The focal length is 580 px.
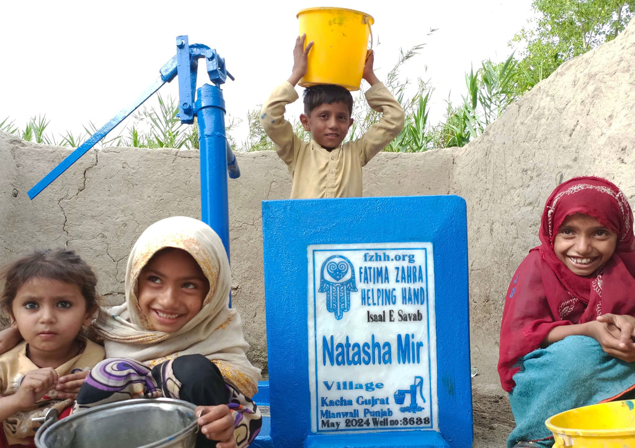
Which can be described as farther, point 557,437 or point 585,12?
point 585,12

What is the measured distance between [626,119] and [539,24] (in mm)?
18992

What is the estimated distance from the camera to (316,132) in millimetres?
2980

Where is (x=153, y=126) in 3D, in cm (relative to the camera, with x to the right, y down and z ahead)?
(-148, -88, 523)

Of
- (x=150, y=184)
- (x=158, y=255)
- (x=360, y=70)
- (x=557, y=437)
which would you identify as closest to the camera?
(x=557, y=437)

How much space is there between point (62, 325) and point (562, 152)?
224cm

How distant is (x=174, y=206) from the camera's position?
3.73m

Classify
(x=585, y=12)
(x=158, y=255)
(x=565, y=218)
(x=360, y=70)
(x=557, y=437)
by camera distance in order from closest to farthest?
(x=557, y=437) → (x=158, y=255) → (x=565, y=218) → (x=360, y=70) → (x=585, y=12)

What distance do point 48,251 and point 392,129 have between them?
1797 millimetres

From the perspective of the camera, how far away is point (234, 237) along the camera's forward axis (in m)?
3.77

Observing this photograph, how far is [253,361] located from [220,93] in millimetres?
1966

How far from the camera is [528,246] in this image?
2973 mm

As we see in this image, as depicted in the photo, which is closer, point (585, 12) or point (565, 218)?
point (565, 218)

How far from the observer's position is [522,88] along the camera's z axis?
1335 cm

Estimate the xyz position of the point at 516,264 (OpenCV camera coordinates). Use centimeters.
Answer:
(106, 22, 307)

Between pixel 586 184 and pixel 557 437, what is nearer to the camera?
pixel 557 437

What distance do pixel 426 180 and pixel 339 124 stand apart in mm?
1208

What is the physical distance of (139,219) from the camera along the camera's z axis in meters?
3.71

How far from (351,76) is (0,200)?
7.24ft

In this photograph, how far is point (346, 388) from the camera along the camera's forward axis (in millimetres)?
1945

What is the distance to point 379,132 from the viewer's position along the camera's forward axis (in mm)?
3018

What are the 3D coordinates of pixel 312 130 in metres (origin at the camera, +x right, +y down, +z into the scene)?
(-0.03, -0.49, 3.01)

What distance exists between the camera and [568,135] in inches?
105
